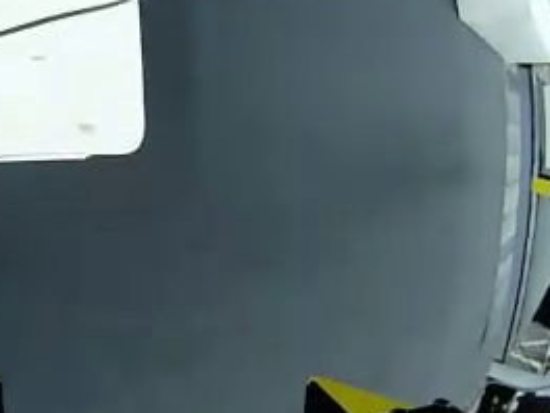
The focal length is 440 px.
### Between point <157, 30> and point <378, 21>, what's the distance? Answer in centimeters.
30.2

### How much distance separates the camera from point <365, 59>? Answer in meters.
0.458

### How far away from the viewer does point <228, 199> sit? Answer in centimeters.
33.2

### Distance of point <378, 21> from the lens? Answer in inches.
18.8

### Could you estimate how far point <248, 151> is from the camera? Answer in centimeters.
34.3

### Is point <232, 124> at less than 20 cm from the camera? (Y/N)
N.

